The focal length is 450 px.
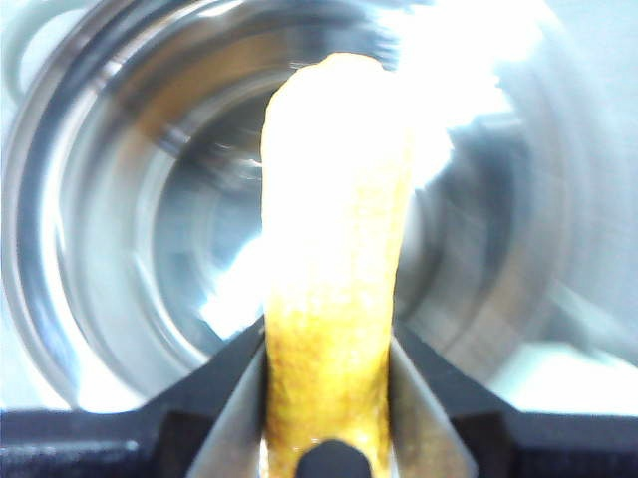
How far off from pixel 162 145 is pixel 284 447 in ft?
0.693

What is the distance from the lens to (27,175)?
20.4 centimetres

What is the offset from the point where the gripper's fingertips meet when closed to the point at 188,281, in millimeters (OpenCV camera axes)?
(-83, 0, 137)

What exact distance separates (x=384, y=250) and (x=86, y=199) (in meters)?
0.194

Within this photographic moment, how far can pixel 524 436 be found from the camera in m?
0.060

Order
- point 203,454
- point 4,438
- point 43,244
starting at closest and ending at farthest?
point 4,438, point 203,454, point 43,244

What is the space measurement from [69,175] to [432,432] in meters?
0.211

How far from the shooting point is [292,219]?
97 millimetres

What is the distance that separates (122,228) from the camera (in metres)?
0.256

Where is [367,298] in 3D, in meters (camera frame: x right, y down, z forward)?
(0.009, 0.014, 0.100)

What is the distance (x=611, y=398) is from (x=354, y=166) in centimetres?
29.5

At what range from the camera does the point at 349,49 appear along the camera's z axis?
24.6 centimetres

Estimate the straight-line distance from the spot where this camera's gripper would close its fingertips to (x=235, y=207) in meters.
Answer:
0.161

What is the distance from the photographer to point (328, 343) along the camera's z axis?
99 millimetres

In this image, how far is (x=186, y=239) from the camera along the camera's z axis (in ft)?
0.900

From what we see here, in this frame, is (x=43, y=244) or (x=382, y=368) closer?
(x=382, y=368)

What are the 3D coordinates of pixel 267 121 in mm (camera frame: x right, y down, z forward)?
(-14, -27, 103)

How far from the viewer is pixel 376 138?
94mm

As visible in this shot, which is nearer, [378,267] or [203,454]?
[203,454]

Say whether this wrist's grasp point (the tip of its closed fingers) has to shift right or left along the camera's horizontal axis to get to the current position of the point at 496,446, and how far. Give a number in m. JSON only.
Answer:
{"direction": "right", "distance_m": 0.026}

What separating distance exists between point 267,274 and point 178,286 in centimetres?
18.1

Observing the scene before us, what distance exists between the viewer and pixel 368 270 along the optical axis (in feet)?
0.325

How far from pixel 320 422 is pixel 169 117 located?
0.698ft

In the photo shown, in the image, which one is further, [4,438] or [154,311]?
[154,311]

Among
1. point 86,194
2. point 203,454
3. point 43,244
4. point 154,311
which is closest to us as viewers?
point 203,454

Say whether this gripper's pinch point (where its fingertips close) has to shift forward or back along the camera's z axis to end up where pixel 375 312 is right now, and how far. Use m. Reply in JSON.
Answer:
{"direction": "back", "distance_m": 0.032}

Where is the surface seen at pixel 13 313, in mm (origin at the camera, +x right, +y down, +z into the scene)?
(-133, 32, 191)
